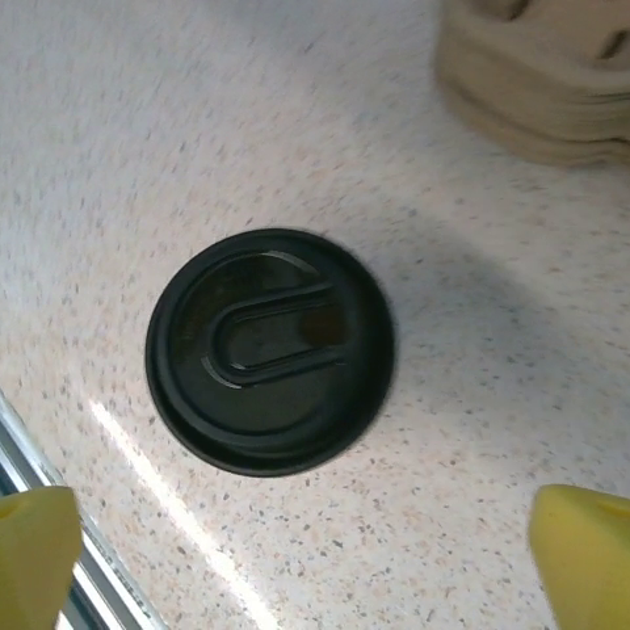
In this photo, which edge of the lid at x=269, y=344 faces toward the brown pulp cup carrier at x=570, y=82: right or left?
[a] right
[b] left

a

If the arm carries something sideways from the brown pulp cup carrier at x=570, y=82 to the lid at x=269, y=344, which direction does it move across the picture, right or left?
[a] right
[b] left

b

